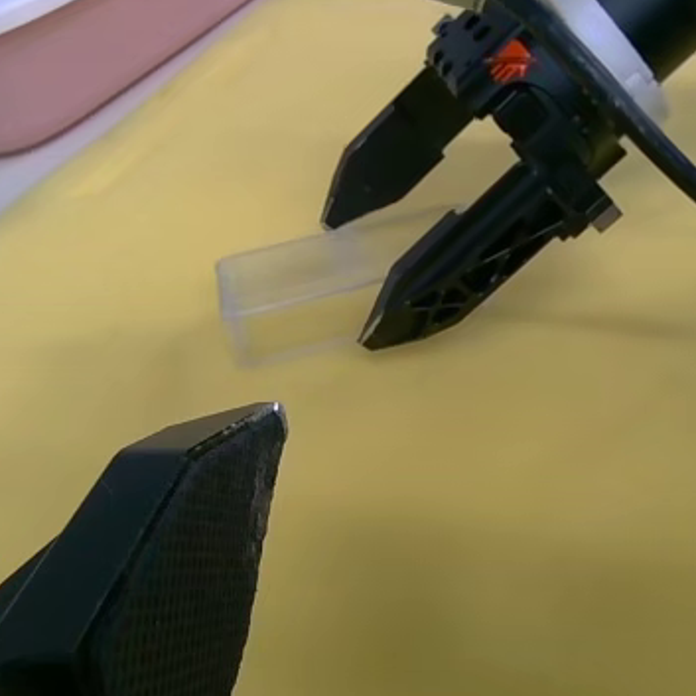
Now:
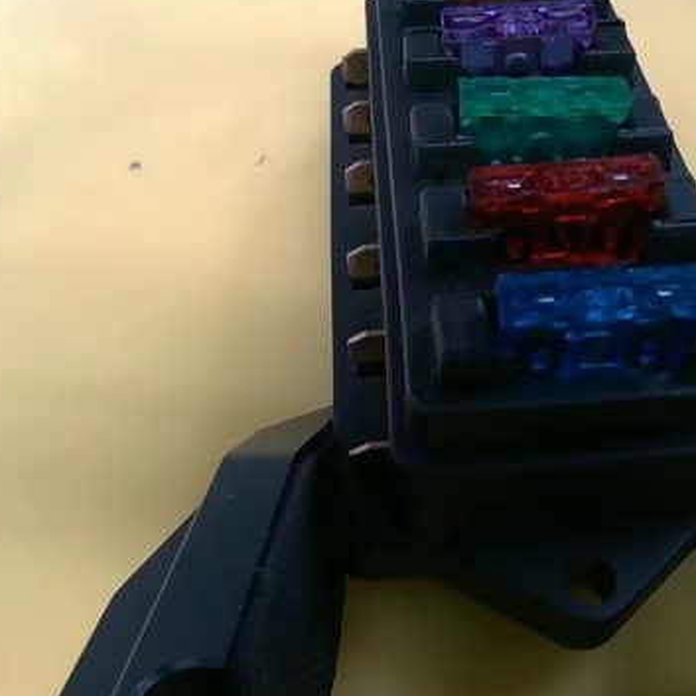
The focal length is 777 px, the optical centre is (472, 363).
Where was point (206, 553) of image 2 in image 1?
on the gripper
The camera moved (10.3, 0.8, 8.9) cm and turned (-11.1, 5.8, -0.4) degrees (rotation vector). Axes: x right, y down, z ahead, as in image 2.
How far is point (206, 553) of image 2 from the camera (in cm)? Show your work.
In image 1: it moves with the camera, so can't triangulate
Depth ≈ 6.3 cm
